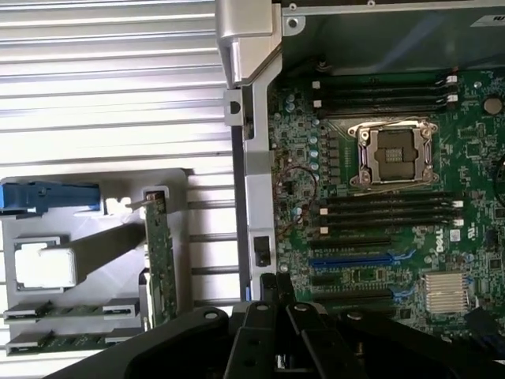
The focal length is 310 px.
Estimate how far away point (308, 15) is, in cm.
19.6
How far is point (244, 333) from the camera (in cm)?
8.8
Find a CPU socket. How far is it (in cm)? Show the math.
Pixel: (393, 149)
Edge pixels: (358, 155), (432, 151)
Apparent size = √((432 − 358)² + (155 − 151)²) = 74 px
Actual size ≈ 8.3 cm
Distance = focal length × actual size / apparent size = 310 × 8.3 / 74 = 34.8 cm
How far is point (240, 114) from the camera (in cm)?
21.3
